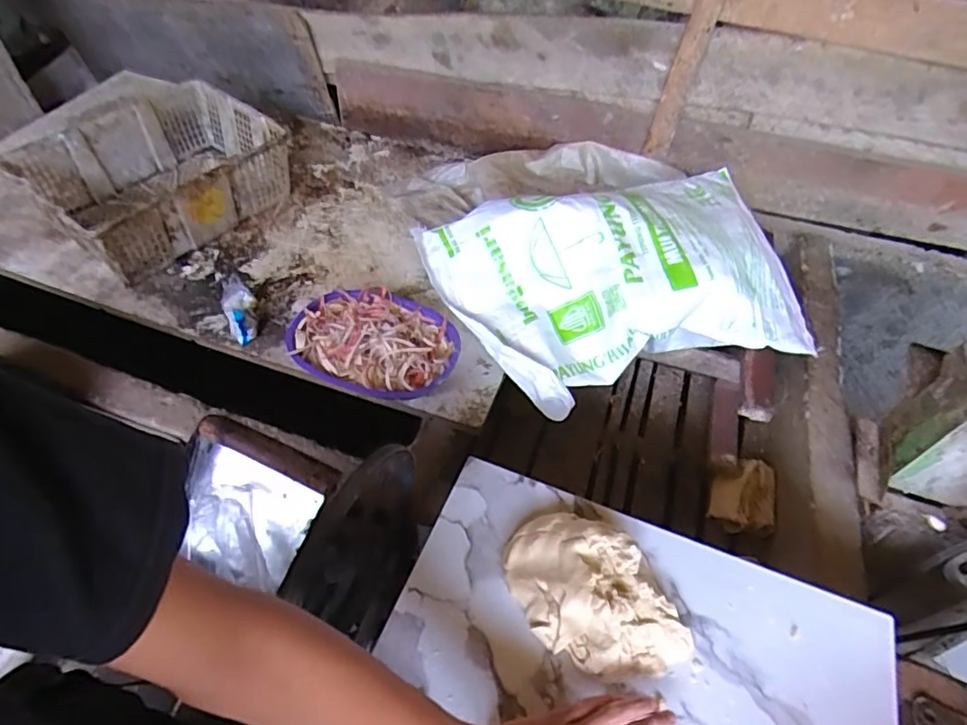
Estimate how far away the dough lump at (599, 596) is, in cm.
58.2
